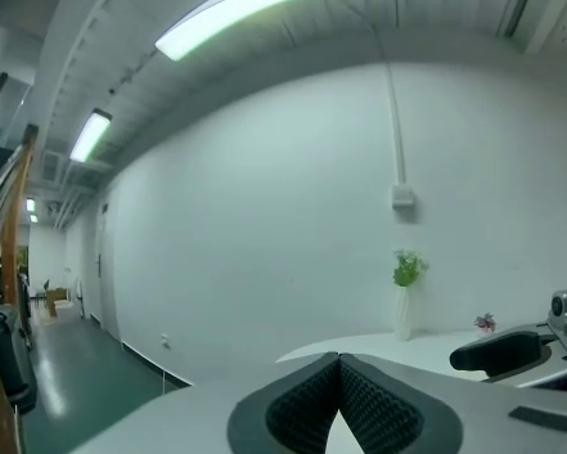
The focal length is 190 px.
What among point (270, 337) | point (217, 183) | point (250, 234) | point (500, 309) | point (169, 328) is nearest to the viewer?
point (500, 309)

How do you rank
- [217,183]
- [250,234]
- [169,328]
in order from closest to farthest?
[250,234], [217,183], [169,328]

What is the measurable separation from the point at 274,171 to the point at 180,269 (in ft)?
3.143

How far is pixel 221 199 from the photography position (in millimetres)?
1239

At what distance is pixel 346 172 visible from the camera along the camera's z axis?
2.852ft

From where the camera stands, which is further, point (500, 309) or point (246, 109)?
point (246, 109)

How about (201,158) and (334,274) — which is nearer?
(334,274)

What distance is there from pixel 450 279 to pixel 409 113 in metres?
0.804

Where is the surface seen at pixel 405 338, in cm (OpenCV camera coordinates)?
(43.1, 40.7, 53.5)

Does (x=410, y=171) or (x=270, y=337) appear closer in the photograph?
(x=410, y=171)

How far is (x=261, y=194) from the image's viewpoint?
1087 mm

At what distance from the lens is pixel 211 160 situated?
136.1 cm

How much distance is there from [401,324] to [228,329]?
97.0 cm

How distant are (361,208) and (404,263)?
0.314m

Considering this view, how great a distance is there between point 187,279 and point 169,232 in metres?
0.429

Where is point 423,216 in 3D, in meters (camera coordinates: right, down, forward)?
(0.566, -0.061, 0.667)

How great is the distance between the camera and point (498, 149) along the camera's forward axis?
0.525 metres

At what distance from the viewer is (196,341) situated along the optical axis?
48.35 inches

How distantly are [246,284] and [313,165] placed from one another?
71.9 cm

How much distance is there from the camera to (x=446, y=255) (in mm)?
592

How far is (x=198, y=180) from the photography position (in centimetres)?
139.7

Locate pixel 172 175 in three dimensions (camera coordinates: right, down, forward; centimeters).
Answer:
(-91.9, -43.4, 159.8)

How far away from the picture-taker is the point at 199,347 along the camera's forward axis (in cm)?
120.2
